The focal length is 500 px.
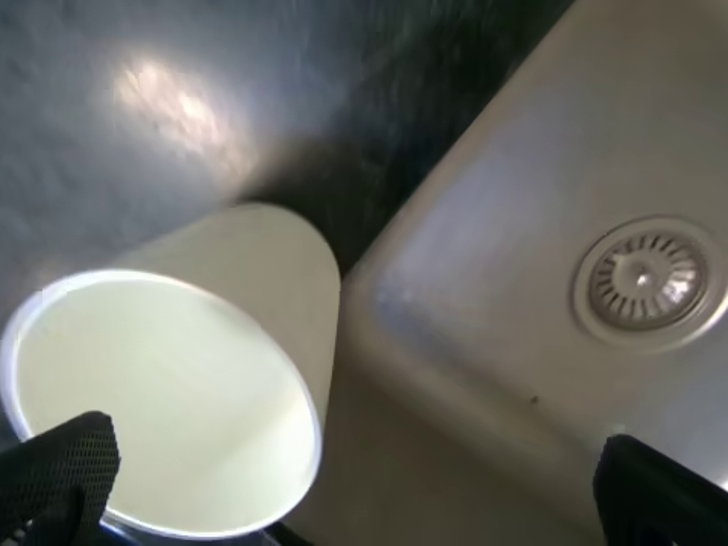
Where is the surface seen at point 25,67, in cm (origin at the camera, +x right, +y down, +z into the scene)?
(-11.9, -7.2, 17.1)

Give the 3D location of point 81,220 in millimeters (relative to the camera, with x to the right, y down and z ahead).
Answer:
(-111, -21, 192)

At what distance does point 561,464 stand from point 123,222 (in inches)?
8.38

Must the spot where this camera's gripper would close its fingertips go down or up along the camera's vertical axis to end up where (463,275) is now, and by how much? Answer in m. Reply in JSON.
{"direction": "up", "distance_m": 0.035}

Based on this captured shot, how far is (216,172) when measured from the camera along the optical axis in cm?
18.0

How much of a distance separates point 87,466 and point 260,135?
120mm

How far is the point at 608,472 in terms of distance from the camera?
0.096m

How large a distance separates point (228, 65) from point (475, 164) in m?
0.090

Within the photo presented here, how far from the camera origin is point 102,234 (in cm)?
19.4

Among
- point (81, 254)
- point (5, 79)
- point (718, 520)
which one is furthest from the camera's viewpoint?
point (81, 254)

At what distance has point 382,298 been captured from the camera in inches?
7.74

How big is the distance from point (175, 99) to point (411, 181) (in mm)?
87

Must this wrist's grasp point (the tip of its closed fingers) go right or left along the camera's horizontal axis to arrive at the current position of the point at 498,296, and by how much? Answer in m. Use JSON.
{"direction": "right", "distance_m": 0.053}

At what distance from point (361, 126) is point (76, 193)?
0.370 ft

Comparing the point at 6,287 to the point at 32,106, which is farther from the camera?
the point at 6,287

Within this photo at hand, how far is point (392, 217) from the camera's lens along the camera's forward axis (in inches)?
7.13

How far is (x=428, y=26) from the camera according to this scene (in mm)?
155

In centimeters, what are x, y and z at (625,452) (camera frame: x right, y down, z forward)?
(4.7, 3.3, 9.0)

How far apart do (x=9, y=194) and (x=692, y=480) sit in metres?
0.230

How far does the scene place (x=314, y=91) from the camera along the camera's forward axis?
0.166m

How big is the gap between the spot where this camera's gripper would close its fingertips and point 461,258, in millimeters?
106

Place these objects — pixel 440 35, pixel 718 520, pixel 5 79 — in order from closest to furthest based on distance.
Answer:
1. pixel 718 520
2. pixel 440 35
3. pixel 5 79

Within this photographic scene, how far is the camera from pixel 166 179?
18.2 centimetres

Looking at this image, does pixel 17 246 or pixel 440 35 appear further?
pixel 17 246

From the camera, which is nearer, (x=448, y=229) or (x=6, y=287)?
(x=448, y=229)

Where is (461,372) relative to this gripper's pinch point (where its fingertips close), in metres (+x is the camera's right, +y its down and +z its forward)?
(0.042, 0.006, 0.110)

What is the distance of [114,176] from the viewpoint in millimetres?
184
